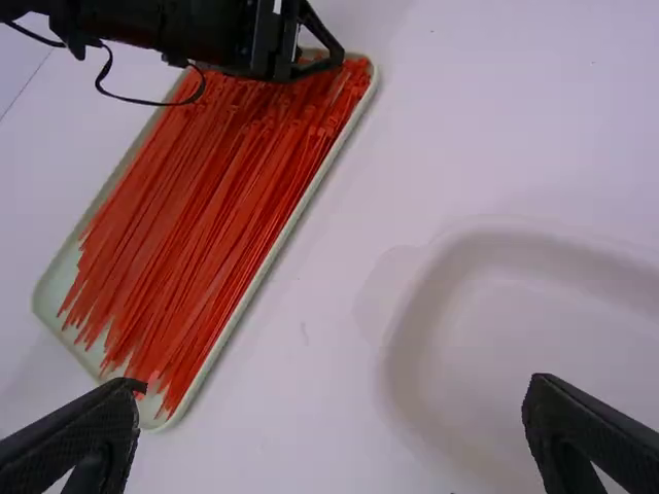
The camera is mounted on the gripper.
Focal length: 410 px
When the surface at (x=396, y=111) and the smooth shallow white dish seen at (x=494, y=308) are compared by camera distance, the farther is the surface at (x=396, y=111).
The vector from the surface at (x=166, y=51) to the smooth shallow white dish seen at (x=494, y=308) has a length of twenty-nine centimetres.
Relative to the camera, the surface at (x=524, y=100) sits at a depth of thirty centimetres.
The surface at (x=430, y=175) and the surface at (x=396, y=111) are seven centimetres apart.
